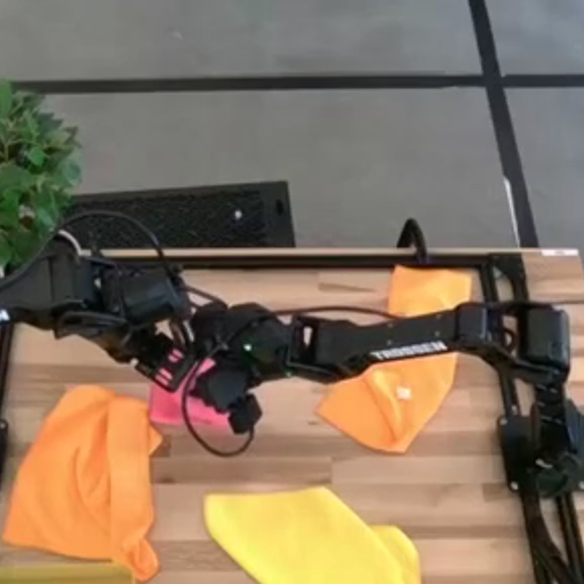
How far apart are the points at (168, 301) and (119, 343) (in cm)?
9.8
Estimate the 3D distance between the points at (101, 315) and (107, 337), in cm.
6.9
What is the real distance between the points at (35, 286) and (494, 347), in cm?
49.4
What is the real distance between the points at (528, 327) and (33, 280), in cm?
54.1
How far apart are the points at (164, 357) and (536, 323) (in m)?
0.438
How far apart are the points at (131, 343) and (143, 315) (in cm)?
8.1
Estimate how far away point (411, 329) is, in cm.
75.2
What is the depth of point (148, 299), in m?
0.708
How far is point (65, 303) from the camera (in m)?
0.649
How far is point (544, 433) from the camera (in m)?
0.890
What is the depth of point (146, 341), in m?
0.817
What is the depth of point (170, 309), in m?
0.715
